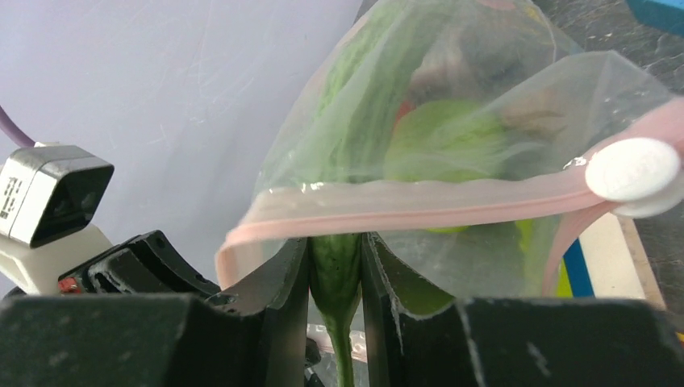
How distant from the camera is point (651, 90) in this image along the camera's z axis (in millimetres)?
204

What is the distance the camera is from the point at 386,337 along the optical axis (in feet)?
0.225

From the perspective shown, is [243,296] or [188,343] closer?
[188,343]

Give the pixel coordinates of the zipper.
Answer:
[403, 211]

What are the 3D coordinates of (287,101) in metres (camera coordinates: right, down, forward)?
(-0.100, -0.176, 0.660)

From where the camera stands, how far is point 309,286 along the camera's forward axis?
0.401 feet

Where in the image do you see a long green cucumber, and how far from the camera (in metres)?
(335, 261), 0.121 metres

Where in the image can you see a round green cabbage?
[448, 137]

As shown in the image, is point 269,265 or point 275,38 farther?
point 275,38

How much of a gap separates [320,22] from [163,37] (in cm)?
27.9

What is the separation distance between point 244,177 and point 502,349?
0.650 metres

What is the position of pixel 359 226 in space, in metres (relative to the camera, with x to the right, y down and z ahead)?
(0.006, 0.010, 0.114)

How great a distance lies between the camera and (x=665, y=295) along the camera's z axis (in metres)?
0.171

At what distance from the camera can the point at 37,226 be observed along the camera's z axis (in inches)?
6.56

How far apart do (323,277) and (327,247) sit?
0.036 ft

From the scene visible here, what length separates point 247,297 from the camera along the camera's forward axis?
0.247 feet

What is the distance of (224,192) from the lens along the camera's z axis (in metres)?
0.638

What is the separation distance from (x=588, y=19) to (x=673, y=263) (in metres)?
0.184

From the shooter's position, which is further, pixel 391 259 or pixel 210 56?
pixel 210 56

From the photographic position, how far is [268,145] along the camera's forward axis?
658mm
